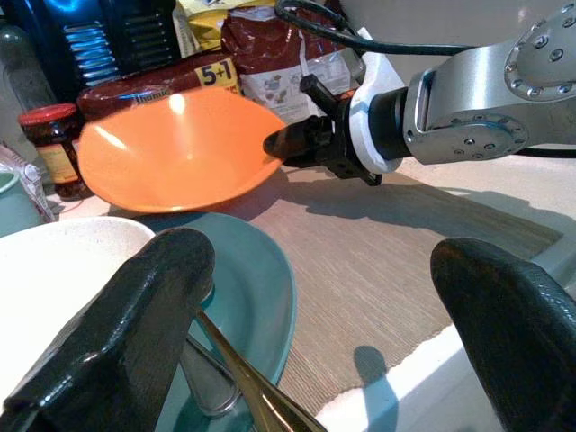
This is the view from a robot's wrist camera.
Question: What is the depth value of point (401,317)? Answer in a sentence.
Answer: Point (401,317) sits about 206 millimeters away.

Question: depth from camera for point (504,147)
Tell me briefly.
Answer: 201 millimeters from the camera.

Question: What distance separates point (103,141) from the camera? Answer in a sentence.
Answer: It's roughly 369 millimeters from the lens.

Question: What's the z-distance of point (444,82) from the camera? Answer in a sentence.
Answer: Its depth is about 207 millimeters.

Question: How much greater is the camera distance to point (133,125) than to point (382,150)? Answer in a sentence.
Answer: Depth difference is 153 millimeters.

